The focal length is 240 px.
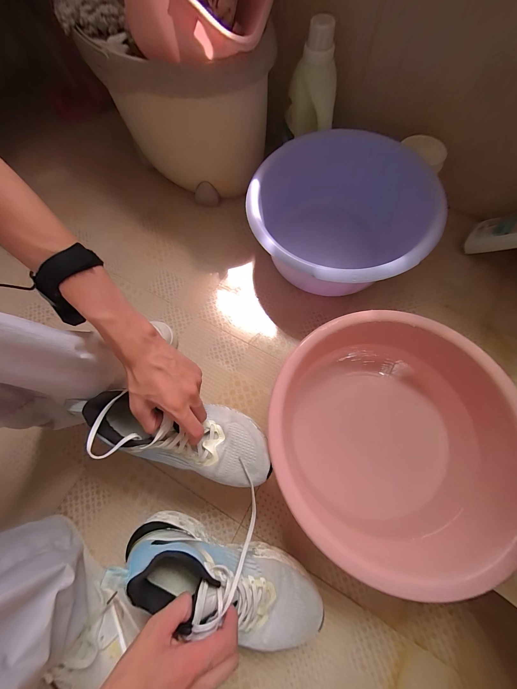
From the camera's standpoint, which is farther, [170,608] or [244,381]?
[244,381]

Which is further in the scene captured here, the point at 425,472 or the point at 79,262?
the point at 425,472

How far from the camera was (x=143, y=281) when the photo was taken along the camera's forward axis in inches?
23.56

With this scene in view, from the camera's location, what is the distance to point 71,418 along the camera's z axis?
396mm

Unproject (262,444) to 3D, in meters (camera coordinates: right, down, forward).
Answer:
(0.005, 0.145, 0.357)

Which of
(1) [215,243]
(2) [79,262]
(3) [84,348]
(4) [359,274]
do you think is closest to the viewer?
(2) [79,262]

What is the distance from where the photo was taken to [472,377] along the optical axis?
0.391 m

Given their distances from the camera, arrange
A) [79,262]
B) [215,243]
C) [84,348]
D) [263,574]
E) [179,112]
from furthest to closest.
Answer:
1. [215,243]
2. [179,112]
3. [263,574]
4. [84,348]
5. [79,262]

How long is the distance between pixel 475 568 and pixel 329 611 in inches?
9.00

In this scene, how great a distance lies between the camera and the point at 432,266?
598 millimetres

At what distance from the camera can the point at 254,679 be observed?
1.175ft

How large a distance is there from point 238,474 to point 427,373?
369 millimetres

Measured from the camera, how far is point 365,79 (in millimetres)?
536

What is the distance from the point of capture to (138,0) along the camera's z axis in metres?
0.379

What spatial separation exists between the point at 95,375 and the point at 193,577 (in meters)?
0.316

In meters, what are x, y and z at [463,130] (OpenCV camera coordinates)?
(0.442, -0.460, 0.526)

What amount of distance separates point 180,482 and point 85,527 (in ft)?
0.565

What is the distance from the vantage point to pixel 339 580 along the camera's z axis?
397mm

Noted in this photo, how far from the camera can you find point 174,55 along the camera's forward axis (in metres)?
0.423

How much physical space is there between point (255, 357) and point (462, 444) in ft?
1.313

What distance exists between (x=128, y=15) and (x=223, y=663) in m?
0.931

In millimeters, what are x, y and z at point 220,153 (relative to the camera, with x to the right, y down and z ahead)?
(-87, -433, 554)
